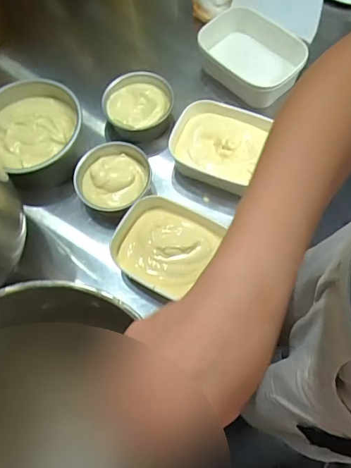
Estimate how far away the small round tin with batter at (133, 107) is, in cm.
64.0
